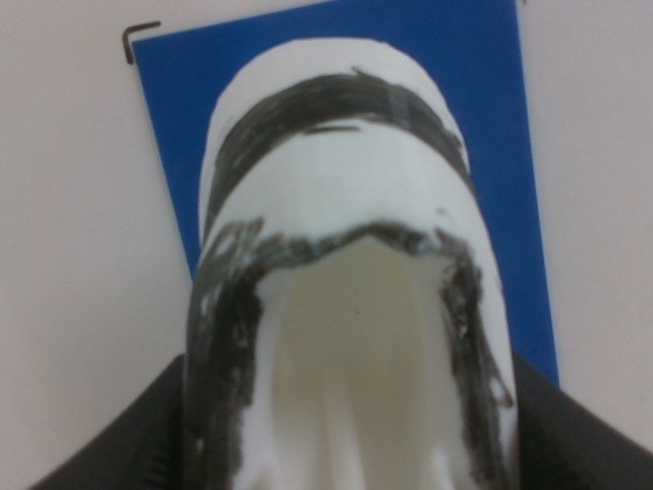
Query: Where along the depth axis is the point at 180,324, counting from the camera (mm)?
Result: 191 mm
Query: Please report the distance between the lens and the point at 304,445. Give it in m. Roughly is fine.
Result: 0.09 m
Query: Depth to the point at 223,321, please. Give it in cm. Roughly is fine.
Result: 8 cm
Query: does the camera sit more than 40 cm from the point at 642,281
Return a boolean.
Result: False
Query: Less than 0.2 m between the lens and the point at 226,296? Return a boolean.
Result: True
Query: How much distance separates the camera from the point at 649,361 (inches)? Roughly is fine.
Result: 7 in
